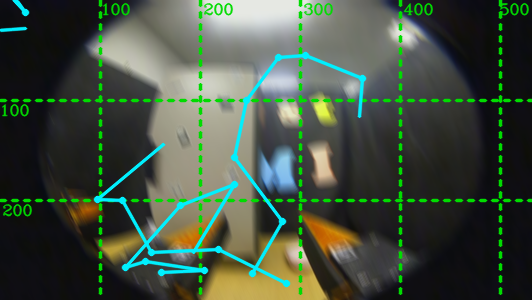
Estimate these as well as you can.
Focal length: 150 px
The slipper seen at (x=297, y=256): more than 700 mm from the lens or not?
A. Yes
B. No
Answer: B
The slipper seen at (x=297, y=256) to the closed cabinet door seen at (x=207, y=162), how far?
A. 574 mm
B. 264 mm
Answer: A
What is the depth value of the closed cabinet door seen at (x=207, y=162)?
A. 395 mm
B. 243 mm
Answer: A
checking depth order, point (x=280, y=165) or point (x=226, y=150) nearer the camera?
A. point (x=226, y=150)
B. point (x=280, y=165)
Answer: A
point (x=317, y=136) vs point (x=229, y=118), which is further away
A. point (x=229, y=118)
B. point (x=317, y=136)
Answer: B
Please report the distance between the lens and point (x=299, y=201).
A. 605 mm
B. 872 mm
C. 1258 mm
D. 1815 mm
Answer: B
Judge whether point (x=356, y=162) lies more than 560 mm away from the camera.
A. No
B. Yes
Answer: B
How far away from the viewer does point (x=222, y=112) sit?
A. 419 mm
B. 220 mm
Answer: A
